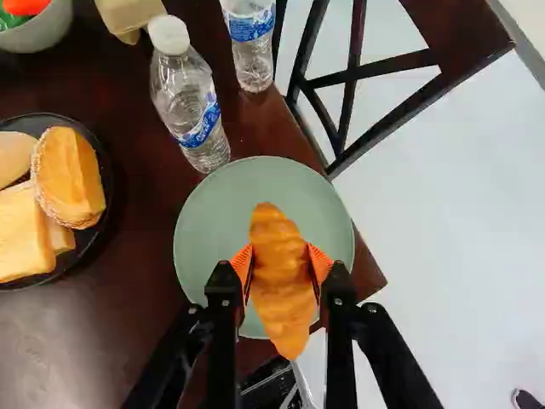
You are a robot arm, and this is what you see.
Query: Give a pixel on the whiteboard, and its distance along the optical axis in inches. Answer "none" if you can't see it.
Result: none
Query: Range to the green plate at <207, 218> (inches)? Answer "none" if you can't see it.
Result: 11.7 inches.
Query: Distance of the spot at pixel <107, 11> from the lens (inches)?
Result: 11.4 inches.
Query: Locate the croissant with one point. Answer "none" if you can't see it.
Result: <282, 285>
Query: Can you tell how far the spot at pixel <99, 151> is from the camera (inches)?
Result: 11.5 inches.
